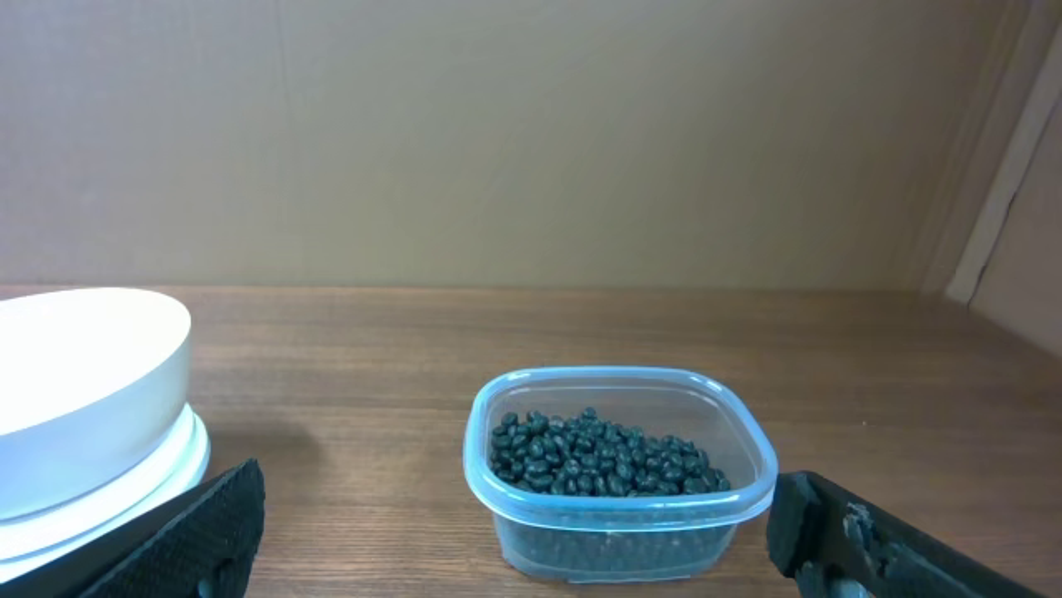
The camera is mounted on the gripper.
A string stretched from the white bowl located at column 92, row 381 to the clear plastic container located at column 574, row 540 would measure 33.6 centimetres.
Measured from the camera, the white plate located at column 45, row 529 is 26.5 centimetres away.
